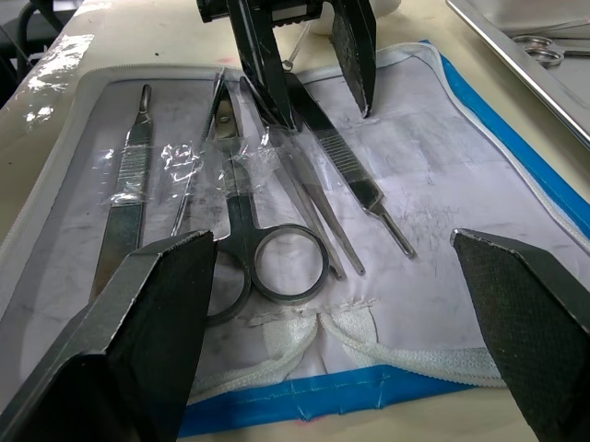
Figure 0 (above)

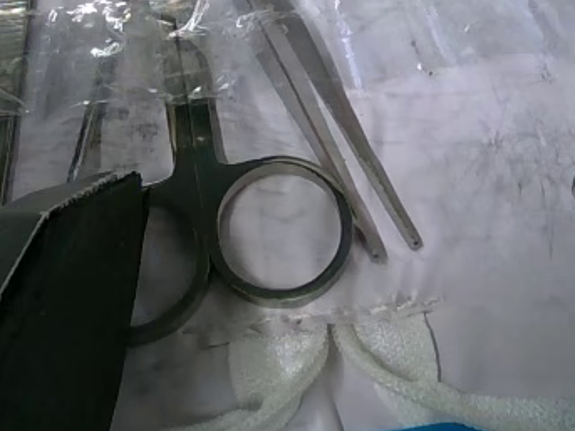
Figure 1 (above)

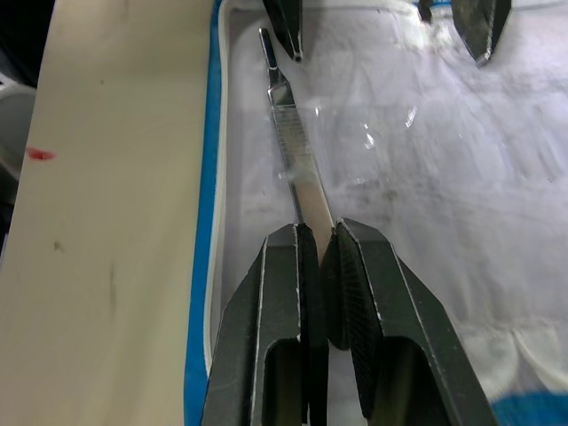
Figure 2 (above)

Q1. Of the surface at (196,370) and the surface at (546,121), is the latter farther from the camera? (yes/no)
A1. yes

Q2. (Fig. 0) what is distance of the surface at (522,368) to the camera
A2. 7.2 centimetres

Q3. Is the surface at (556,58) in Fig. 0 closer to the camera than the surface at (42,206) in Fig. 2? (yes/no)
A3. no

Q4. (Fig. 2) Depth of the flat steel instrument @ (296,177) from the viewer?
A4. 10.8 centimetres

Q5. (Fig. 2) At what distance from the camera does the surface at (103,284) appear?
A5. 9.4 centimetres

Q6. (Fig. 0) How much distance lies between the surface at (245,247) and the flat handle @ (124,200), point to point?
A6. 4.5 centimetres

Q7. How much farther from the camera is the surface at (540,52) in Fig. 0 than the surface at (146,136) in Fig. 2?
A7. 7.8 centimetres

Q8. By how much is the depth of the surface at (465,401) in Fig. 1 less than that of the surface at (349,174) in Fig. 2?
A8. 2.3 centimetres

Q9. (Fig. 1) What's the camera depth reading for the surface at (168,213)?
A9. 10.2 centimetres

